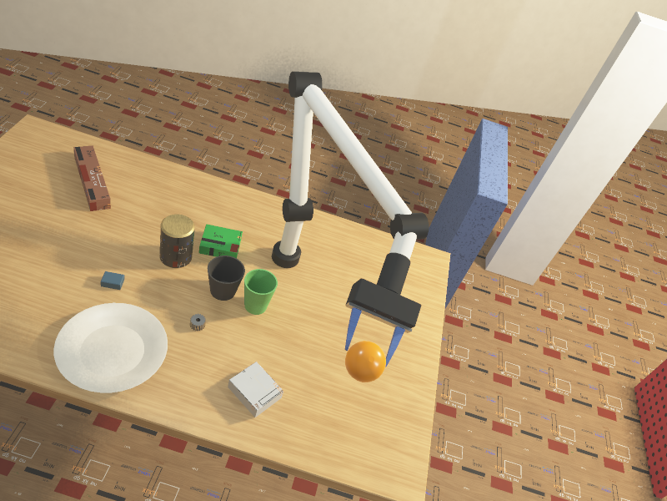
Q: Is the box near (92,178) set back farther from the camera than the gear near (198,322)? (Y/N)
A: Y
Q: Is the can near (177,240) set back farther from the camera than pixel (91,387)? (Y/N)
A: Y
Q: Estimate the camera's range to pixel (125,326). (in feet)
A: approx. 4.0 feet
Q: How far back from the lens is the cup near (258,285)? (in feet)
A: approx. 4.4 feet
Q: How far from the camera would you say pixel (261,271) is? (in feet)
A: approx. 4.3 feet
